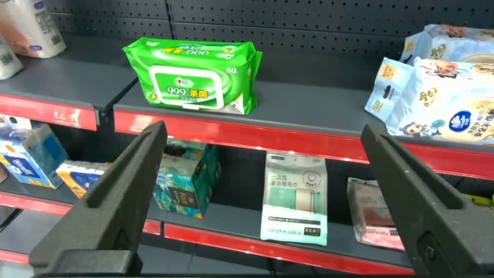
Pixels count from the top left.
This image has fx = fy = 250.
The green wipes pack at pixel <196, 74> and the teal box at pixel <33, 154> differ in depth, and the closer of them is the green wipes pack.
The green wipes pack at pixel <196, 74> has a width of 10.9cm.
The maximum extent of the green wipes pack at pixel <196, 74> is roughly 18.9cm.
